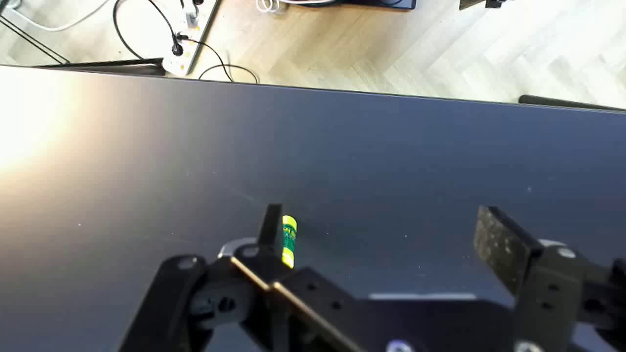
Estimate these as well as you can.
[request] Estimate the distance from the camera to the spot at pixel (395, 247).
(A) 56 centimeters
(B) 96 centimeters
[reply] A
[request] Estimate the distance from the camera to the spot at pixel (188, 337).
(A) 4 centimeters
(B) 2 centimeters
(C) 9 centimeters
(D) 19 centimeters
[reply] C
[request] Estimate the distance from the camera to the spot at pixel (349, 74).
(A) 179 centimeters
(B) 121 centimeters
[reply] B
[request] Estimate the distance from the camera to the spot at pixel (418, 29).
(A) 205 centimeters
(B) 117 centimeters
(C) 38 centimeters
(D) 66 centimeters
[reply] B
